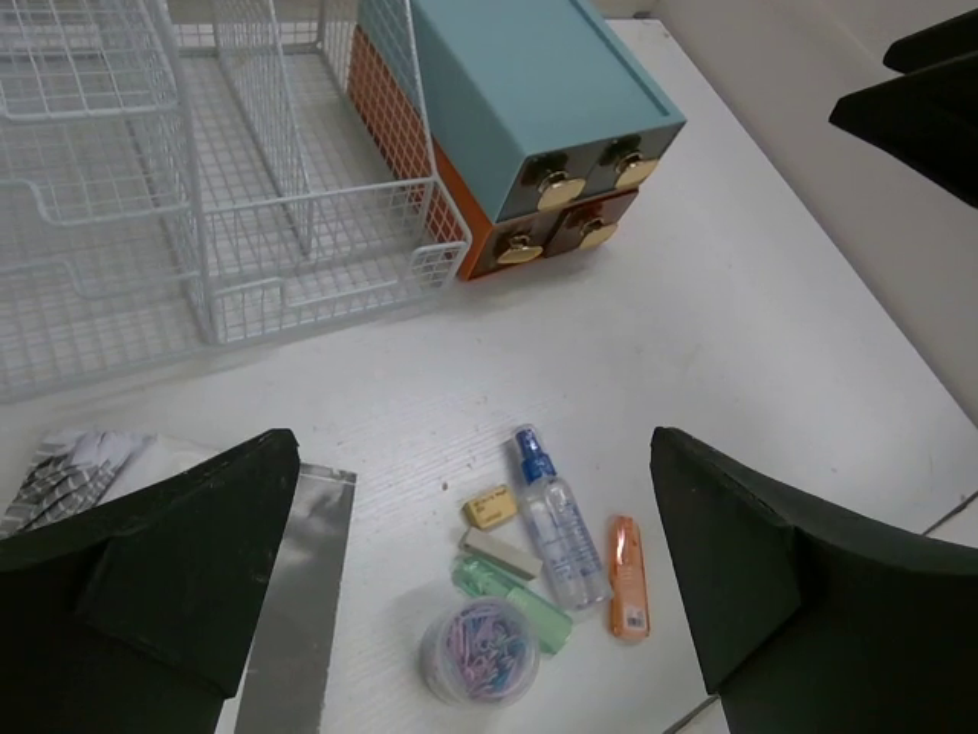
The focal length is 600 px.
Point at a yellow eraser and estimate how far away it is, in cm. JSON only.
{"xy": [489, 506], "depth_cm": 41.2}
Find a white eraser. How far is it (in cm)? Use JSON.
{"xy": [503, 552], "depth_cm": 39.4}
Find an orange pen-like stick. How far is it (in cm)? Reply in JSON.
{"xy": [627, 578], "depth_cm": 41.9}
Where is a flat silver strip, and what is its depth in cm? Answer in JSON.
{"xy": [298, 598], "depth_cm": 35.6}
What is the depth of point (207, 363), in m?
0.410
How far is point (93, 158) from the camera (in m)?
0.455
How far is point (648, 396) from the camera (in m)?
0.515
